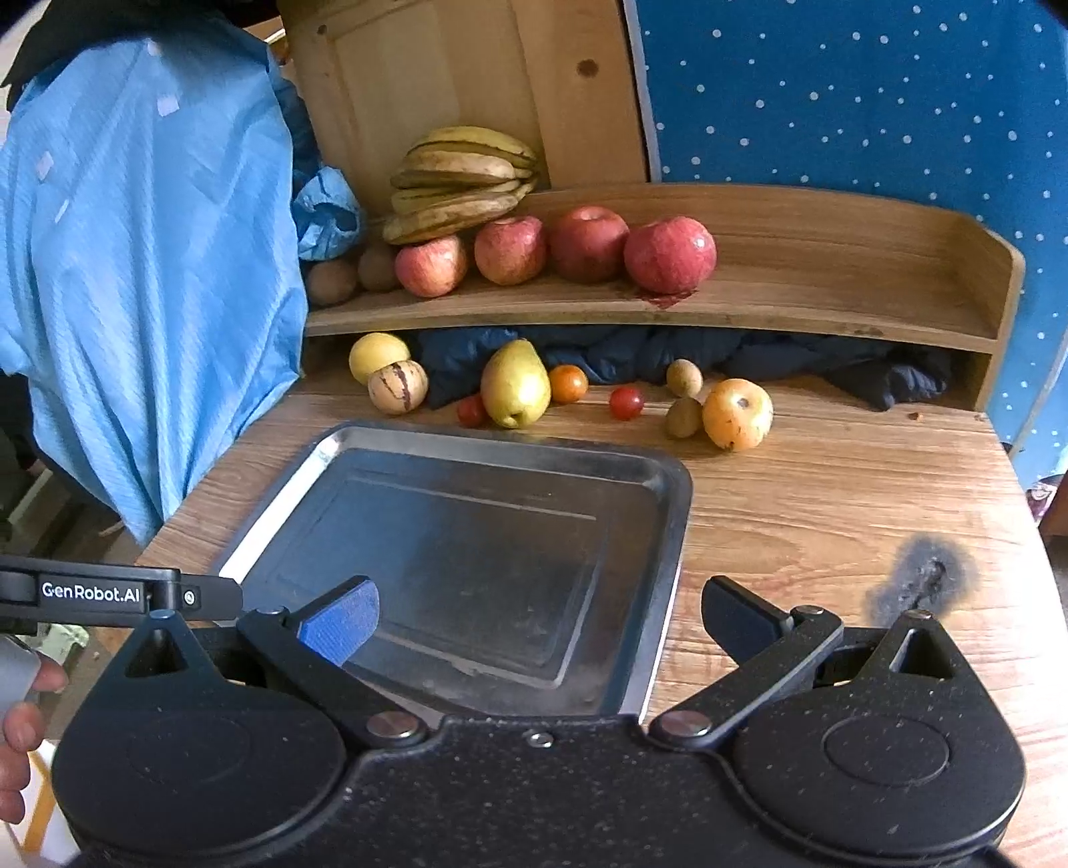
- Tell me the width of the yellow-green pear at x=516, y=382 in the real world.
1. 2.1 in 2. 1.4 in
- 1
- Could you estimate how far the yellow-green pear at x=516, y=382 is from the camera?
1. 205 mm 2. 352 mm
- 2
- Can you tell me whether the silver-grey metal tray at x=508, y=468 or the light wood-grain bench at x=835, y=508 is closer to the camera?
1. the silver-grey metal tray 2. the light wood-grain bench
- 2
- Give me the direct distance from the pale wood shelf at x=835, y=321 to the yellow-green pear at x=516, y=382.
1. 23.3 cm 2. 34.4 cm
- 1
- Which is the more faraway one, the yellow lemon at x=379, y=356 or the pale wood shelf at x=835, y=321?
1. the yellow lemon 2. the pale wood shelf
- 1
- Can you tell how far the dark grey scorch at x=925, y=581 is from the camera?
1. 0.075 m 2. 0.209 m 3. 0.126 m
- 2
